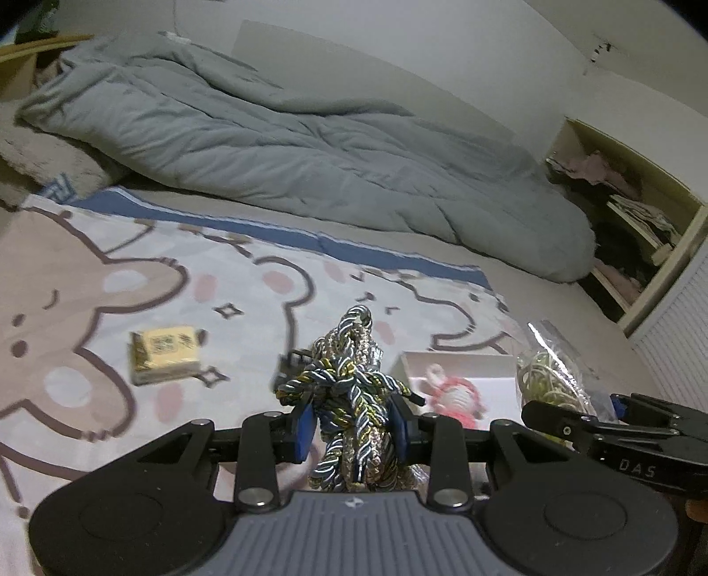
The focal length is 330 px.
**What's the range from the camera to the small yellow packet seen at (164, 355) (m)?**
0.290 m

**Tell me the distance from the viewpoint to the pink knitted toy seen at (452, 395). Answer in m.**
0.374 m

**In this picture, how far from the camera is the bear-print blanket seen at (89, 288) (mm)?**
323 mm

